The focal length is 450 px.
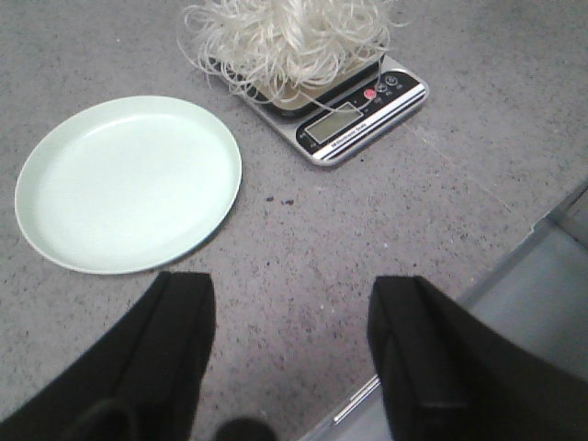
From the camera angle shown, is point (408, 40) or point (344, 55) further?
point (408, 40)

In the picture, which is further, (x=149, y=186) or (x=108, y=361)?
(x=149, y=186)

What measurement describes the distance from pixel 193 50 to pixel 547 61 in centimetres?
38.1

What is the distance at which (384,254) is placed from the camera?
36.2 cm

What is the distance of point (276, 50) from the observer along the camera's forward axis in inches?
15.04

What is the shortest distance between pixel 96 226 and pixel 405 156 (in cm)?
27.5

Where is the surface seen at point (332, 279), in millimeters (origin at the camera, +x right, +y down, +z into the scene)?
(29, 62, 350)

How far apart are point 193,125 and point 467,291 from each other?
278 millimetres

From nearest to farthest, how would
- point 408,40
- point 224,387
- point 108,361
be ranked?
point 108,361
point 224,387
point 408,40

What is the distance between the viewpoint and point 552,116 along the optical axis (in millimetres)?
442

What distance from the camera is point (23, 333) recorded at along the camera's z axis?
32.8 cm

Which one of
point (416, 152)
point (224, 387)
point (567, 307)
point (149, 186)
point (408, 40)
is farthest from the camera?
point (567, 307)

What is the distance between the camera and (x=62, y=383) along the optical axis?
73 mm

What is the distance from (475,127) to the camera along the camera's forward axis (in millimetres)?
435

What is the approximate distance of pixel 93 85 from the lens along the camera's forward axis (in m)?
0.464

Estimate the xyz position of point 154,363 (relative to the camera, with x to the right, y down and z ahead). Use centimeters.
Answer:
(-2.5, 2.9, 8.0)

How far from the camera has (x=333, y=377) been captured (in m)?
0.311

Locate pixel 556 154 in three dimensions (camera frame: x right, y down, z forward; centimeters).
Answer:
(24.0, -4.2, 41.6)

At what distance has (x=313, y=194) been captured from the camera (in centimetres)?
39.3

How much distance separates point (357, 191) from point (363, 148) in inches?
1.95

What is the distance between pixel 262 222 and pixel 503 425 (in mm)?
313

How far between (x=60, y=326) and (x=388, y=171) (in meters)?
0.291

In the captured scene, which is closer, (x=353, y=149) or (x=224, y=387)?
(x=224, y=387)
